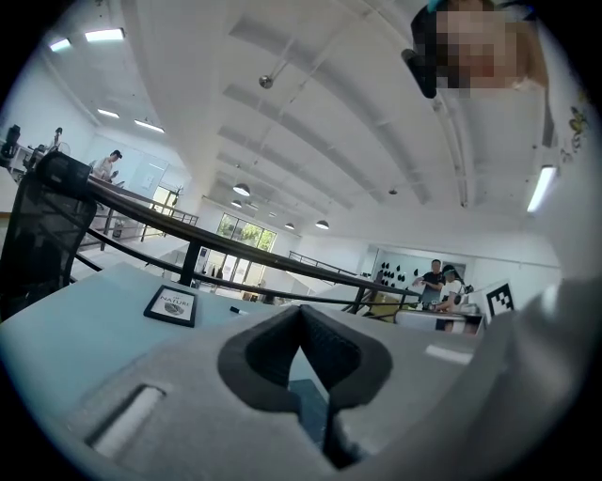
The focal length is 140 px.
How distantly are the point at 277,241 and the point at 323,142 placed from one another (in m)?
4.870

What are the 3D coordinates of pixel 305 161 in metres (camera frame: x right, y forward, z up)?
(0.152, 3.971, 2.278)

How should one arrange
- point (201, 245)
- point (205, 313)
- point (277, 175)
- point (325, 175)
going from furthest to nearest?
point (277, 175) → point (325, 175) → point (201, 245) → point (205, 313)

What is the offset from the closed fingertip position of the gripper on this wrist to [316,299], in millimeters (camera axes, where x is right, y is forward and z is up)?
(114, 893, -415)

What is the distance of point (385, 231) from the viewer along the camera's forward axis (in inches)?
169.49

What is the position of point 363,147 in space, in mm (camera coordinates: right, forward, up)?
(1457, 2789, 2068)

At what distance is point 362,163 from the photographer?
335.4cm

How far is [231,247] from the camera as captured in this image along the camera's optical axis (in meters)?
0.677

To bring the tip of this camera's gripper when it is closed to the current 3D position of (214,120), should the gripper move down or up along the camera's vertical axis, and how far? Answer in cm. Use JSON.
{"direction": "up", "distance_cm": 306.1}

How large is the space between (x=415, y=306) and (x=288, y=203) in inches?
239.02

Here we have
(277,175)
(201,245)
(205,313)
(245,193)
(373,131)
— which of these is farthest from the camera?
(277,175)

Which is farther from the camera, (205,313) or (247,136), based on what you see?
(247,136)

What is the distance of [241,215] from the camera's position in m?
6.267

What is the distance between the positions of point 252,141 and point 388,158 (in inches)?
146.81

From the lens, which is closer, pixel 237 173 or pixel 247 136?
pixel 247 136

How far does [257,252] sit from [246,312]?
0.320 metres

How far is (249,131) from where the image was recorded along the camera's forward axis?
3233mm

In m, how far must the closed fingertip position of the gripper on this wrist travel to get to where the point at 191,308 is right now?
0.494

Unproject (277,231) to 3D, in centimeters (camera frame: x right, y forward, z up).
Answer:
(-111.6, 706.2, 25.7)

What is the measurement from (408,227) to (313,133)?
150.46 inches

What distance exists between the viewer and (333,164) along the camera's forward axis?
377.7cm

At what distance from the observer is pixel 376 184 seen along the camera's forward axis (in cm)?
391.2

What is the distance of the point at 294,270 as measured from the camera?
0.876m

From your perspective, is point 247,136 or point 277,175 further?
point 277,175

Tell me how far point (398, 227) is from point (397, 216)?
1.334 ft

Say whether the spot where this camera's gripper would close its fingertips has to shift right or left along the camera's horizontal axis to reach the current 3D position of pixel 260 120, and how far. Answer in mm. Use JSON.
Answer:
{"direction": "left", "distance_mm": 987}

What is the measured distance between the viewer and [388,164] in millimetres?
2946
